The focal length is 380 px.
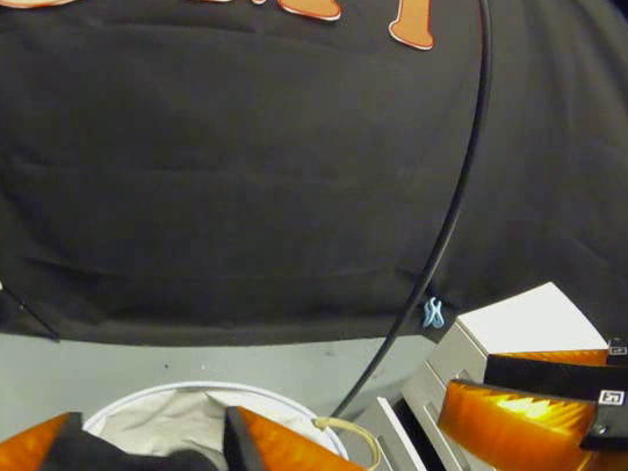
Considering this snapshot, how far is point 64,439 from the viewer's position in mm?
91

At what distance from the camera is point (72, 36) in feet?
1.675

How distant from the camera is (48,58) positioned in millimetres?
511

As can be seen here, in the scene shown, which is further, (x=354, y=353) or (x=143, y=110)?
(x=354, y=353)

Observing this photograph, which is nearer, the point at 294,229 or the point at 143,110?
the point at 143,110

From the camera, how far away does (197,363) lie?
933 mm

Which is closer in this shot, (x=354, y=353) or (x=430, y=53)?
(x=430, y=53)

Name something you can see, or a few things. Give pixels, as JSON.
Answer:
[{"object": "laundry hamper", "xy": [211, 400]}]

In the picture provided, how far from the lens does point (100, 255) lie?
767 millimetres

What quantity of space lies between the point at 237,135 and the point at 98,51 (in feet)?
1.148

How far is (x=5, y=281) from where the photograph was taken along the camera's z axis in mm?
691

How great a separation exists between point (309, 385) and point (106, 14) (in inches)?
45.11

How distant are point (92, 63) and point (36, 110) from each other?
0.534 feet

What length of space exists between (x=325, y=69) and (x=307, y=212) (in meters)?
0.395

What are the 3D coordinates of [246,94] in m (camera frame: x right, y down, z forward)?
(-0.116, -0.332, 0.721)

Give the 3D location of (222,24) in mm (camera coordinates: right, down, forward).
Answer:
(-132, -481, 628)

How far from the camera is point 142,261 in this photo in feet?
2.690

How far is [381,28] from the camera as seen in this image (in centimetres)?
77.3
